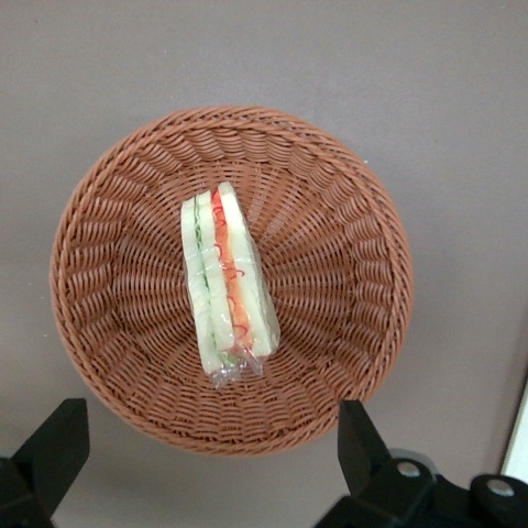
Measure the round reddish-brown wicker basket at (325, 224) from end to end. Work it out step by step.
Actual size ≈ 28.9 cm
Edges: (51, 281), (411, 281)
Size in the image = 411 - 51 = 360 px
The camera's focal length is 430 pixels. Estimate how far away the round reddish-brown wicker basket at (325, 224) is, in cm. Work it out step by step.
Depth = focal length * actual size / size in the image = 430 * 28.9 / 360 = 34.5 cm
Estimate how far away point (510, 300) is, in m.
0.392
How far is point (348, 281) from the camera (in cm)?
38.0
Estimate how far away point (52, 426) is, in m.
0.126
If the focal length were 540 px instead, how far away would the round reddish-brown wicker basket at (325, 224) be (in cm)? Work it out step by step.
Depth = focal length * actual size / size in the image = 540 * 28.9 / 360 = 43.4 cm
